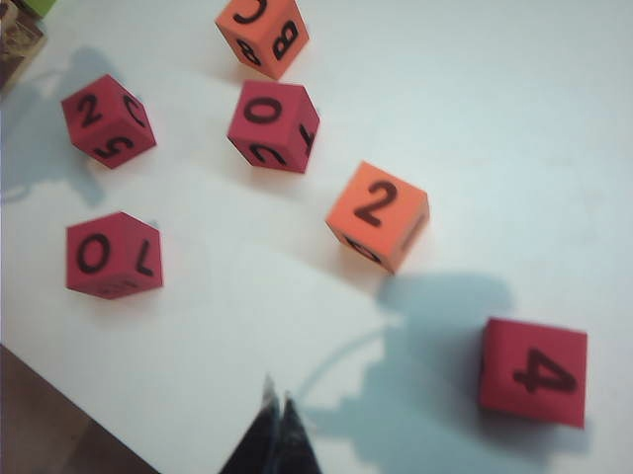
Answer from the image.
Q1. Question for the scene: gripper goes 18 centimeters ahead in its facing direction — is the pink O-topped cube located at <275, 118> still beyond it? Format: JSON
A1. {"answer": true}

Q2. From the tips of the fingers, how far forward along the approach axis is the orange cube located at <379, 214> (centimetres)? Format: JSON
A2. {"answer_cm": 19.8}

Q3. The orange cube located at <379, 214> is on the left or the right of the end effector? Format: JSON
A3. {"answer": "right"}

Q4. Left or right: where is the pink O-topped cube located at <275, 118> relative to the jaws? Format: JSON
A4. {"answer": "left"}

